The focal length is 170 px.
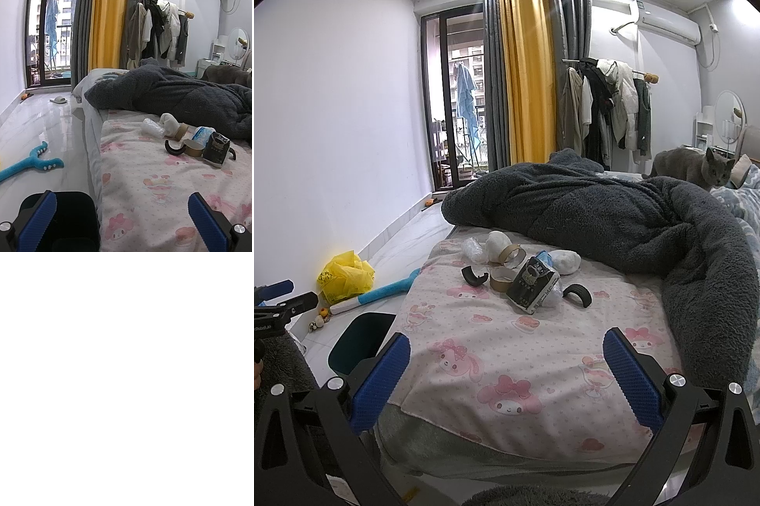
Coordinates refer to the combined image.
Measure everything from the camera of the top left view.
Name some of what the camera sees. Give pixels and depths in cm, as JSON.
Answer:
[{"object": "black tissue pack", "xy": [216, 149], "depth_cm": 33.7}, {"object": "dark bin", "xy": [65, 233], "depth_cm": 48.7}, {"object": "blue plush toy", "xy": [27, 165], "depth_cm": 82.4}, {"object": "clothes rack", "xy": [159, 30], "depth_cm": 178.6}]

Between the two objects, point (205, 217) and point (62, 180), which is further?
point (62, 180)

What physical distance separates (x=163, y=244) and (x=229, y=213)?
131 millimetres

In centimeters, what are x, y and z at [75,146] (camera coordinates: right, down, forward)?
(-34.2, 13.4, 107.8)

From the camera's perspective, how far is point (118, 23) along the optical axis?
1.769 m

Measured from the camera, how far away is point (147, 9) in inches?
63.03

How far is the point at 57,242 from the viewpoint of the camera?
1.540 ft

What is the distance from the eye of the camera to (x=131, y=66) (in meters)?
1.972

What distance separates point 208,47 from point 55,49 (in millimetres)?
2756

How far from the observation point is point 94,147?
1.680 ft

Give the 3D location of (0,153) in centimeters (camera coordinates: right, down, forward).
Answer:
(-88.1, 16.8, 90.8)

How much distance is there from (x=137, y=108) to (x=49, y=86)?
6.496 ft

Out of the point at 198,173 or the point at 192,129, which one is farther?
the point at 192,129

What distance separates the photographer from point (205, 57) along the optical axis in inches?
94.38

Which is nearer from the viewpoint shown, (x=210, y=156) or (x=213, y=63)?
(x=210, y=156)

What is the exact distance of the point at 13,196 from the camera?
64.1cm

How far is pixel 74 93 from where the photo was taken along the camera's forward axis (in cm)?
150.0

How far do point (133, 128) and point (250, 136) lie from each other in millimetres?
422
